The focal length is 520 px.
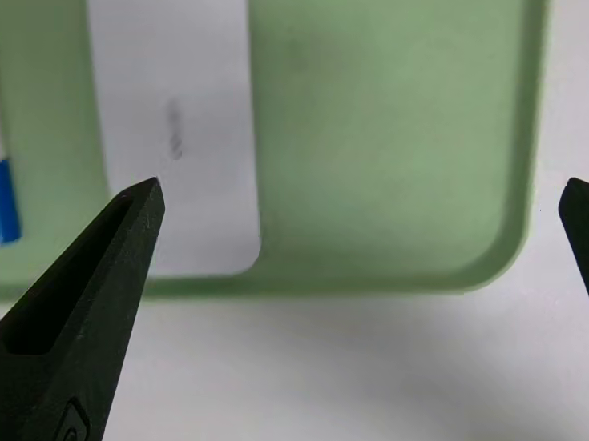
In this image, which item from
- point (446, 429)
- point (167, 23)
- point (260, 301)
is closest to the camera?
point (167, 23)

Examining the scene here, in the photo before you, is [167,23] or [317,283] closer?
[167,23]

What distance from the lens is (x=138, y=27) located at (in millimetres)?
199

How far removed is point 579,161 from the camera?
0.24m

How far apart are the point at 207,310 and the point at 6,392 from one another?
0.657 feet

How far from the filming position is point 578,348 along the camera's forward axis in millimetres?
272

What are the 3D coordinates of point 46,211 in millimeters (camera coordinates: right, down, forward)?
(-117, -4, 249)

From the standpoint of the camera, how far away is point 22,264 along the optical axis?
0.26 metres

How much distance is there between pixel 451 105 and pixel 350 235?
3.02 inches

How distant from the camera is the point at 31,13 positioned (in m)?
0.22

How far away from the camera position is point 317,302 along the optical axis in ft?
0.87

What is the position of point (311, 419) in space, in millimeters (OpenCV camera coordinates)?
(9, 110, 285)

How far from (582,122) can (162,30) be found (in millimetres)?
191

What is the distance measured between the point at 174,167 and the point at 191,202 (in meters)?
0.02

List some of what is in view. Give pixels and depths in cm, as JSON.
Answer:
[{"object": "case", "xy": [173, 73], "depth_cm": 20.1}]

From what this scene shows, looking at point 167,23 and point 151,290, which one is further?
point 151,290

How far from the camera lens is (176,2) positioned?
0.648ft

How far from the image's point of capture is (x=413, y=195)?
247 mm
